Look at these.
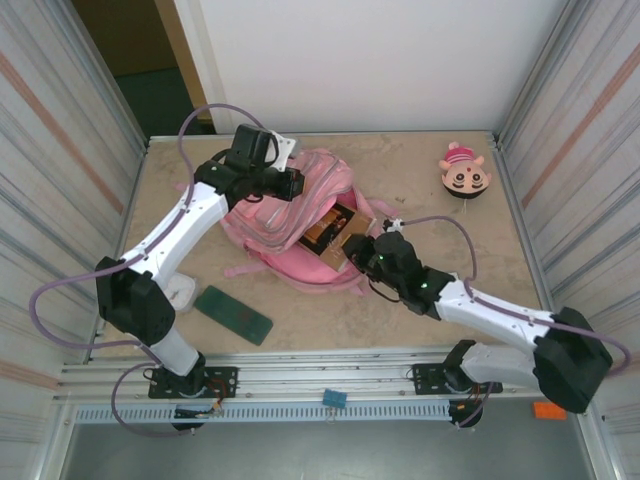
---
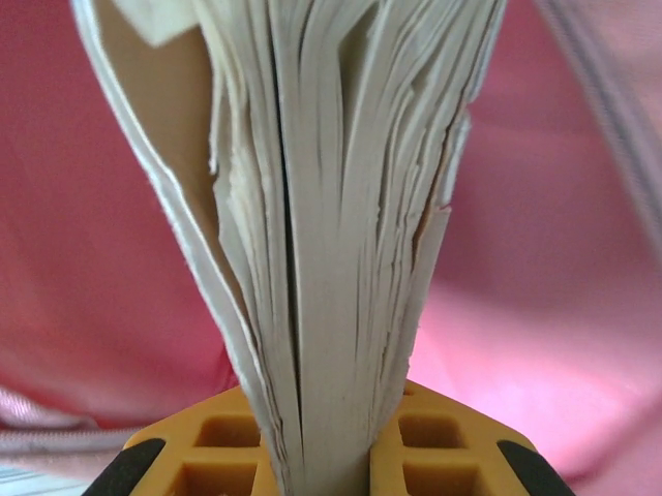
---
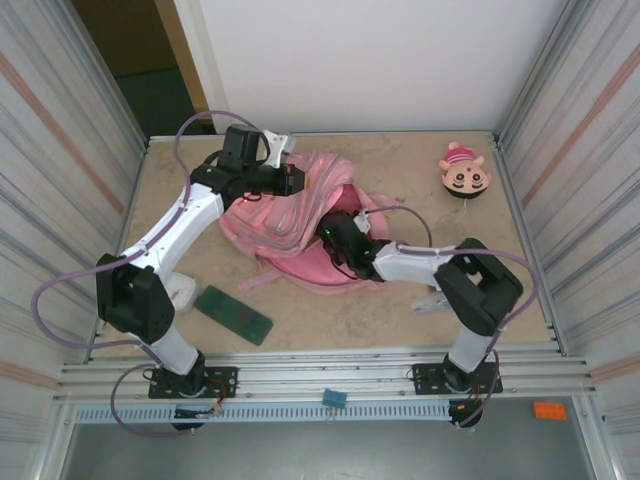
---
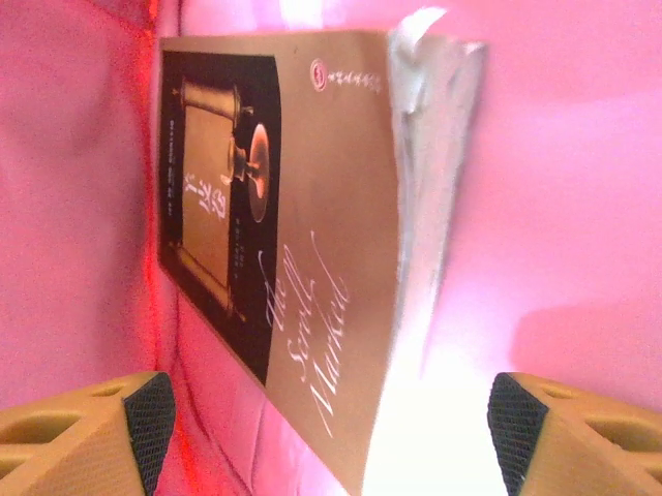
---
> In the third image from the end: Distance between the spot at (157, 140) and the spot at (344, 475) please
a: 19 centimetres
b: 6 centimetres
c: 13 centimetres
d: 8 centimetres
b
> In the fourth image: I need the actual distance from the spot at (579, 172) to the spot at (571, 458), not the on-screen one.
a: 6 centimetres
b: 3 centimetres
a
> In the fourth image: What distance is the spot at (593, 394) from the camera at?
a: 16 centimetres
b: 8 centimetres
b
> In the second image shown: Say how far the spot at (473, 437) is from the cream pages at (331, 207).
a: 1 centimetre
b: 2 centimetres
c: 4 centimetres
c
